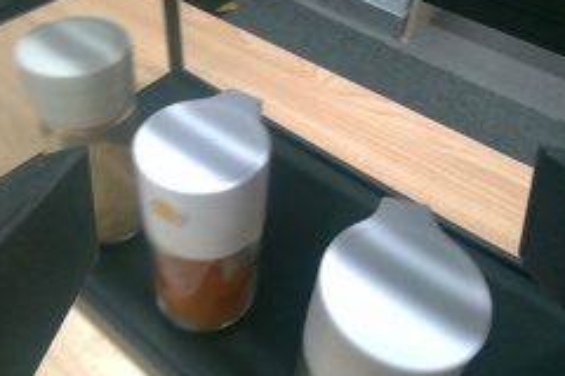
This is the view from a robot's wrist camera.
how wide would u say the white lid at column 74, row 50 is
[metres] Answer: 0.053 m
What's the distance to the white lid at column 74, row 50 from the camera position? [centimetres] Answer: 26.0 cm
